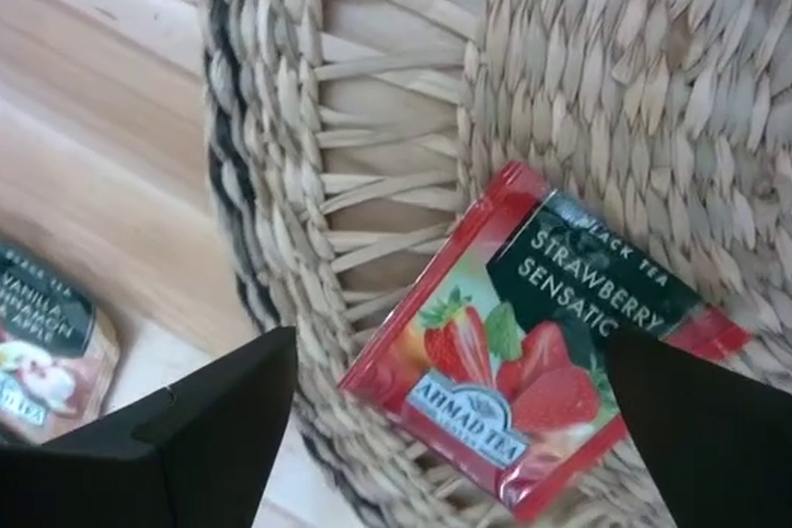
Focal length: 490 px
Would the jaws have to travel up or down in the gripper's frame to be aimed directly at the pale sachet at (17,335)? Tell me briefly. Move the gripper down.
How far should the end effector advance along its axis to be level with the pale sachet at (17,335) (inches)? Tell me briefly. 1.8 in along the approach axis.
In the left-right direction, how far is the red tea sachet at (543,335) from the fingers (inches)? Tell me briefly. Maybe 0.8 in right.
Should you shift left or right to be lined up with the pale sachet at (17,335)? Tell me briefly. The answer is left.
